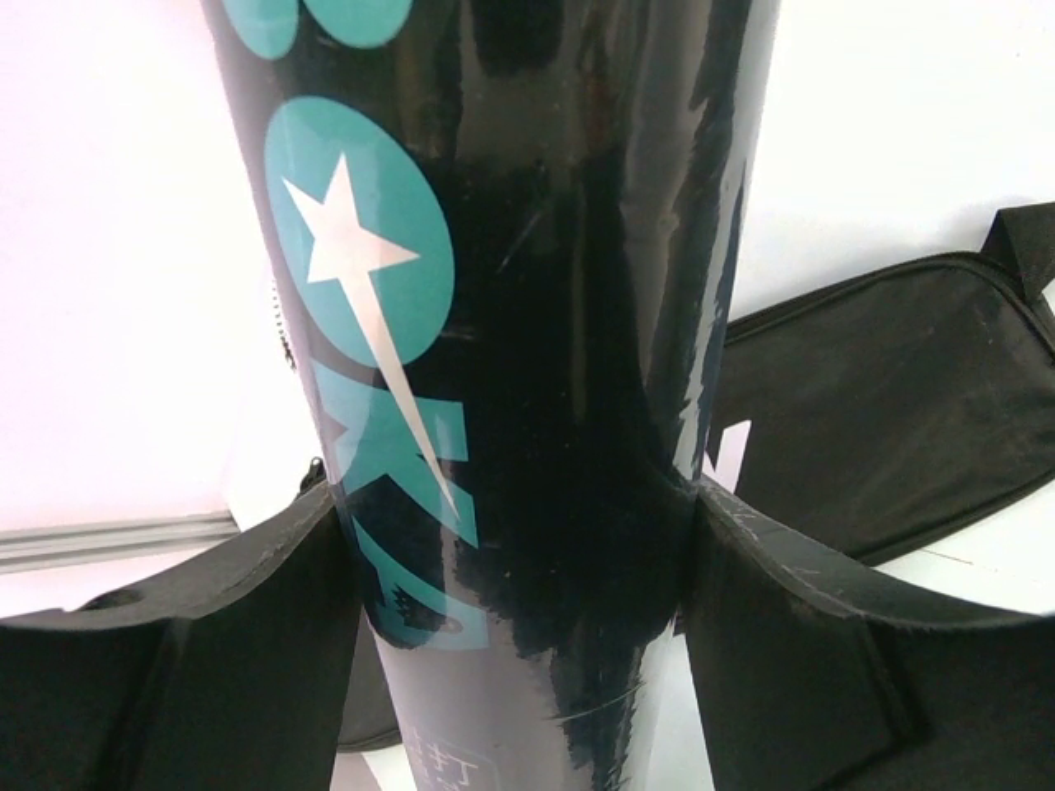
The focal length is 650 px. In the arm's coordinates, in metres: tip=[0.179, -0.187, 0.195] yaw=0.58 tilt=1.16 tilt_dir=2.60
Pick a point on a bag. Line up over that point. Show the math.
Bag: pixel (892, 391)
Where the gripper would land: (815, 466)
Error right in the picture: about 0.033 m
Error up in the picture: about 0.029 m
Picture right, in the arm's axes = (cos(yaw), sin(yaw)) = (cos(0.58), sin(0.58)) = (0.836, 0.548)
Picture up, in the arm's axes = (-sin(yaw), cos(yaw)) = (-0.548, 0.836)
Move = error right * picture right + error up * picture up = 0.033 * (0.836, 0.548) + 0.029 * (-0.548, 0.836) = (0.012, 0.042) m
Target = tip + move = (0.179, -0.187) + (0.012, 0.042) = (0.191, -0.145) m
Distance to move = sqrt(0.012^2 + 0.042^2) = 0.044 m
Already lined up (within 0.02 m)? 0.044 >= 0.02, so no
